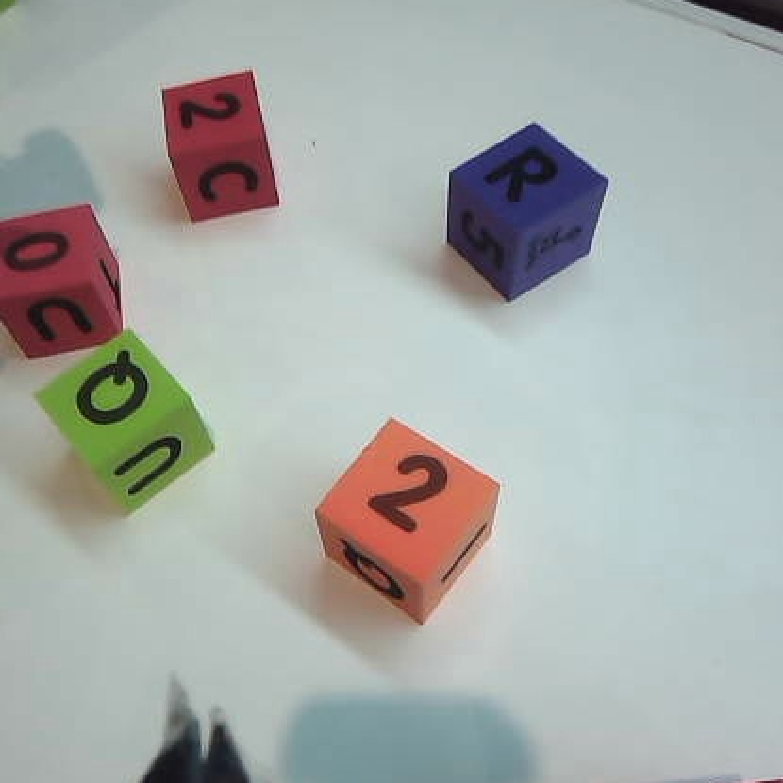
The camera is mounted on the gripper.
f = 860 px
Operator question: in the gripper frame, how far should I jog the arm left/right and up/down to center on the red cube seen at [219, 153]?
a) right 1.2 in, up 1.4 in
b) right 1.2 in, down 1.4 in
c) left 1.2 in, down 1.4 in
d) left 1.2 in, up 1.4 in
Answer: c)
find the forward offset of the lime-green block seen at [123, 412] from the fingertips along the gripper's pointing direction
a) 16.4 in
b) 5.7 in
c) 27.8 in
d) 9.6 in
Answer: d)
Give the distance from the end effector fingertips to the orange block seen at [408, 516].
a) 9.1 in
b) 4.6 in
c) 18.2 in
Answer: a)
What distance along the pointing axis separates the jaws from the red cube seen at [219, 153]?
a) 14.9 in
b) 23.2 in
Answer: a)
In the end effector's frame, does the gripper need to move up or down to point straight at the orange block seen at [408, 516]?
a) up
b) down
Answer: b)
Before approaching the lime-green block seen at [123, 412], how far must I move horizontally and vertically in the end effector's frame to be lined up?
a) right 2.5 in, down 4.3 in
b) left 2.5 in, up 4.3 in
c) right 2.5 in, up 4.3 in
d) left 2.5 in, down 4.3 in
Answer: d)
